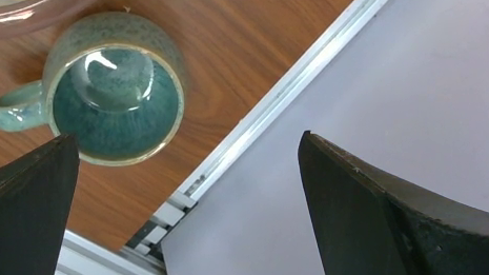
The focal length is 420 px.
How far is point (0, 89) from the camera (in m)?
0.345
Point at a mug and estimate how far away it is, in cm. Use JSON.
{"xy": [111, 87], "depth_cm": 35.2}
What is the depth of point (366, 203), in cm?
9.1
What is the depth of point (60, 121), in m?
0.288
